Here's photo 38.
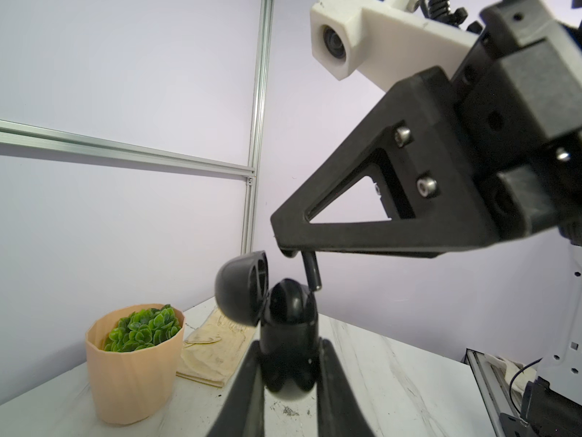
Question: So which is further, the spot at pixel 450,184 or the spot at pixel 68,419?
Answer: The spot at pixel 68,419

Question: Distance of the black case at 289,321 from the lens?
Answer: About 3.1 inches

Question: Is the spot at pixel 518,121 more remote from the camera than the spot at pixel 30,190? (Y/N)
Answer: N

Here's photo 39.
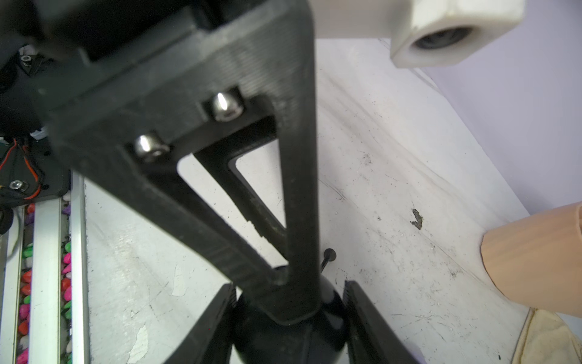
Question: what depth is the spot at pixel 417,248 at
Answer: About 12.5 inches

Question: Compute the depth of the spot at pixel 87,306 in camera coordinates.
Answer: About 7.8 inches

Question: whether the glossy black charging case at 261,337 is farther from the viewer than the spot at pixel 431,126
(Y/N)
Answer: N

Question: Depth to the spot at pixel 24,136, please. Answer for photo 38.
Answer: About 14.3 inches

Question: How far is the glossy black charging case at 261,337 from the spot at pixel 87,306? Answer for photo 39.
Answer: About 9.0 inches

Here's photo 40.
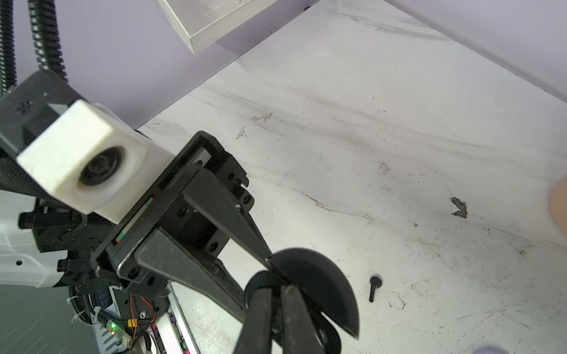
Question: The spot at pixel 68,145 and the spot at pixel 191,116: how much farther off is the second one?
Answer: About 19.0 inches

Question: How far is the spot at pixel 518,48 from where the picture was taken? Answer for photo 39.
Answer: About 15.8 inches

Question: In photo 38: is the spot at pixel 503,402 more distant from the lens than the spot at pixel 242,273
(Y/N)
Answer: Y

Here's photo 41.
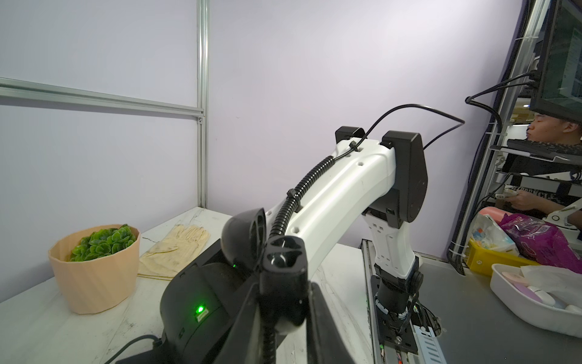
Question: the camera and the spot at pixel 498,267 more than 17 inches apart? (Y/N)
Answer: Y

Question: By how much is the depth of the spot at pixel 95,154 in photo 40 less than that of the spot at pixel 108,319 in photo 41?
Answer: 11.8 inches

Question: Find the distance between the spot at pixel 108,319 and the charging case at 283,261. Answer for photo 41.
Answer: About 20.1 inches

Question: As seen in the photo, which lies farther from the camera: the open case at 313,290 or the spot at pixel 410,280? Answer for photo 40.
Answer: The spot at pixel 410,280

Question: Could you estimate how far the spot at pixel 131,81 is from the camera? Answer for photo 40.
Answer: About 20.9 inches

